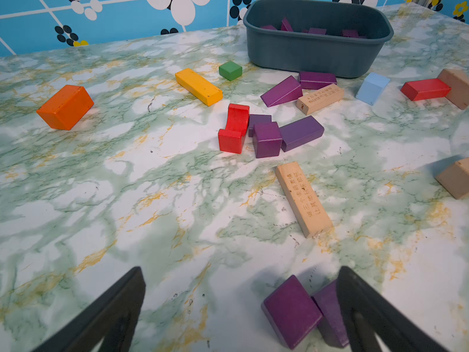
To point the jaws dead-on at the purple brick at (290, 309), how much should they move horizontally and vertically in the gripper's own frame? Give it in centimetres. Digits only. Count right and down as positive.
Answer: (3.7, 5.7)
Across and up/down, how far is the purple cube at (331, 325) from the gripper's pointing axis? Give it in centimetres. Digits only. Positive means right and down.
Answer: (6.3, 6.2)
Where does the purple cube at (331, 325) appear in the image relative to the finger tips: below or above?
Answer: below
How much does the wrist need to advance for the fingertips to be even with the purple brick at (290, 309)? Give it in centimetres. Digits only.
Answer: 1.7
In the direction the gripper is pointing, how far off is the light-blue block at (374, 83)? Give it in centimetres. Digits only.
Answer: 25.0
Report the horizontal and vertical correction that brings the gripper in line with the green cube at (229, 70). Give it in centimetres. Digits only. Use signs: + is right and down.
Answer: (-1.1, -7.0)
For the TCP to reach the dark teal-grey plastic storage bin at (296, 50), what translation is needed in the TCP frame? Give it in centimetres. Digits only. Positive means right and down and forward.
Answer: (9.9, -9.8, 31.1)
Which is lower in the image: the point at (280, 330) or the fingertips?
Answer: the point at (280, 330)
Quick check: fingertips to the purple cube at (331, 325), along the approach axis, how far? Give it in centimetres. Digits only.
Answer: 1.0
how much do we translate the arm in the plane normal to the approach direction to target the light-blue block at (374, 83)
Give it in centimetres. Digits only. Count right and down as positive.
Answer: (20.5, -5.6)
